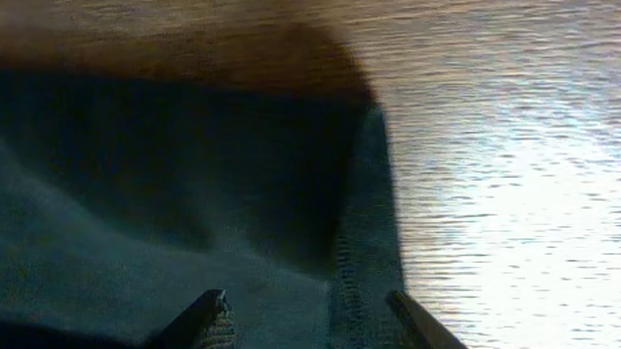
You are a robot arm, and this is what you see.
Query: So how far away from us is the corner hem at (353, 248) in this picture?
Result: 123 mm
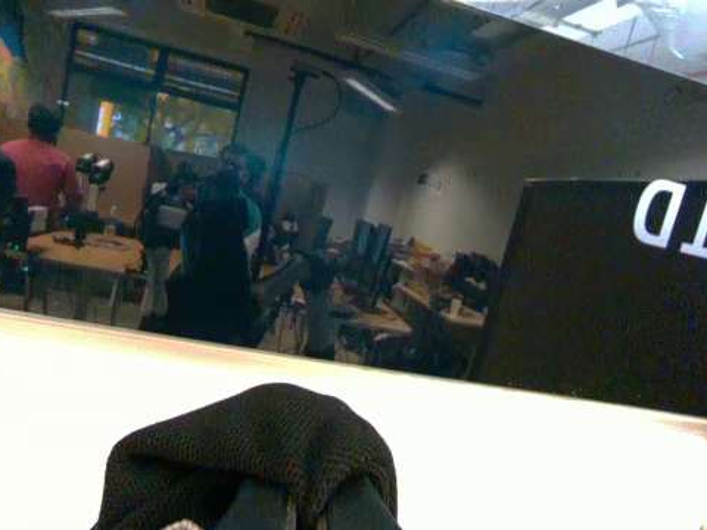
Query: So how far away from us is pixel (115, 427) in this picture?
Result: 477 mm
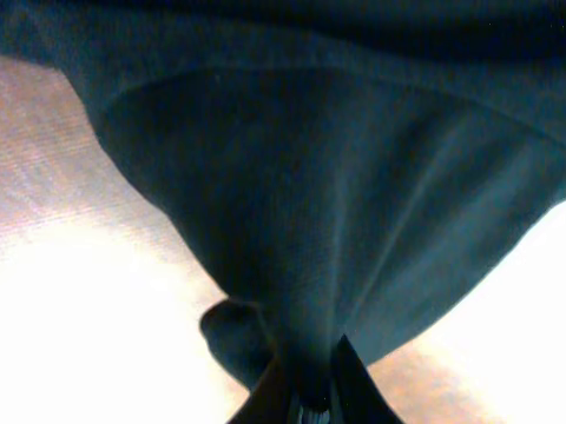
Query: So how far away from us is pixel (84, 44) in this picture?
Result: 126 mm
